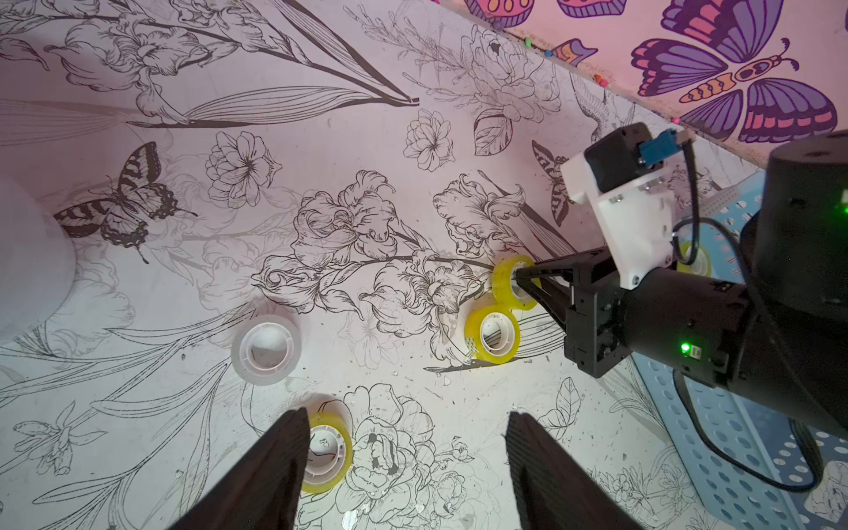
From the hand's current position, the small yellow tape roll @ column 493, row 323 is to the right.
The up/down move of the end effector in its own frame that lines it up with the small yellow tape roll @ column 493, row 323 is 90 mm down.
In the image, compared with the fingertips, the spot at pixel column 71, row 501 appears lower.
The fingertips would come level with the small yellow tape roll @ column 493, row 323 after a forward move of 165 mm.
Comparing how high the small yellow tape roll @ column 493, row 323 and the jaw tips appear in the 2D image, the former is higher.
